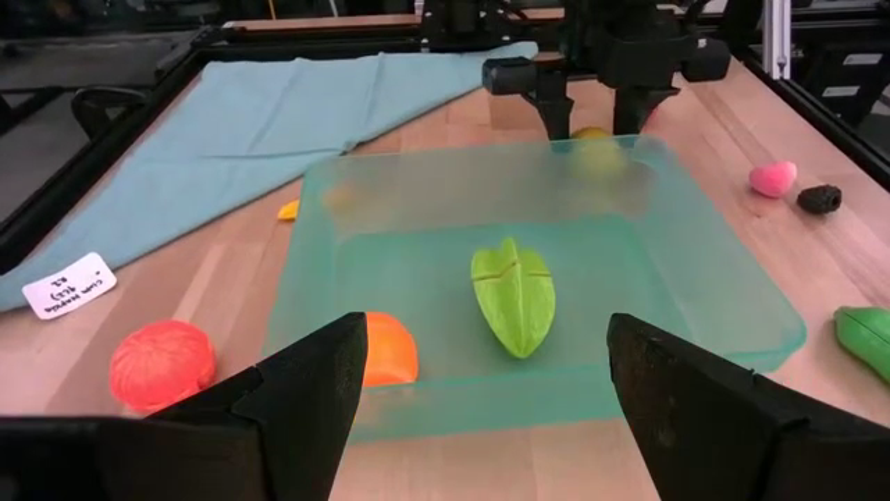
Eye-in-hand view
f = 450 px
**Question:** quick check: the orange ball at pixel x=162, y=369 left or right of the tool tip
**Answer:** left

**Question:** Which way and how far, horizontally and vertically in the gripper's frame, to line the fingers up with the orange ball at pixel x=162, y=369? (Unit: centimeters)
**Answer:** left: 16.5 cm / down: 8.5 cm

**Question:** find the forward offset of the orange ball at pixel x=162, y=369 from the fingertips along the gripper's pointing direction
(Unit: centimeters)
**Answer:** 10.8 cm

